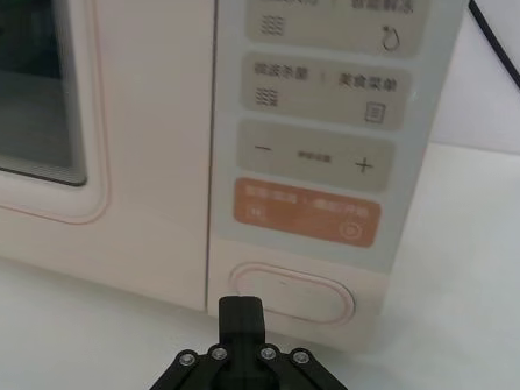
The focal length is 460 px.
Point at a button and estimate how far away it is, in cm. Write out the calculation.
Position in the image: (294, 293)
Endpoints: (232, 280), (353, 309)
Span in pixels = √((353 − 232)² + (309 − 280)²) = 124 px
True span ≈ 5.6 cm
Depth = focal length × true span / span in pixels = 460 × 5.6 / 124 = 20.8 cm
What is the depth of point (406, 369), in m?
0.226
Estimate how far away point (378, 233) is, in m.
0.183
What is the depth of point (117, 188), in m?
0.215
